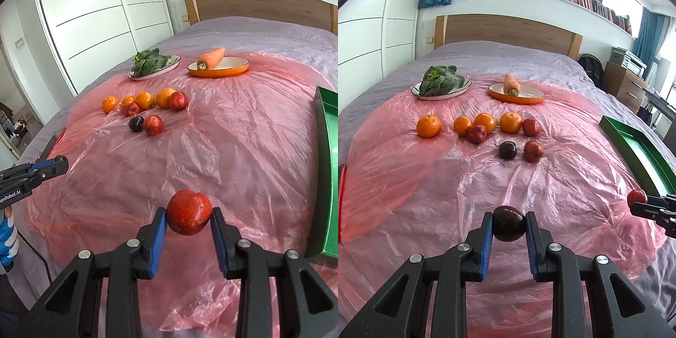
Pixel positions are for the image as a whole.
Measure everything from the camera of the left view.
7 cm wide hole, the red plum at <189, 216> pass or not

Yes

